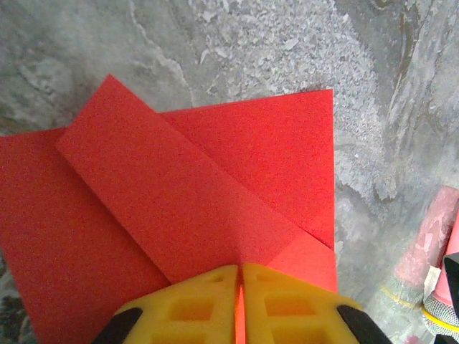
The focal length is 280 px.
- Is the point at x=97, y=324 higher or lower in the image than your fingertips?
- Lower.
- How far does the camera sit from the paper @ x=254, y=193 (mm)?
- 82 millimetres.
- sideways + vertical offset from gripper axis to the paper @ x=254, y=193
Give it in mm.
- 5 millimetres to the right, 31 millimetres up.
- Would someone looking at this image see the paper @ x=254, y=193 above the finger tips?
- Yes.
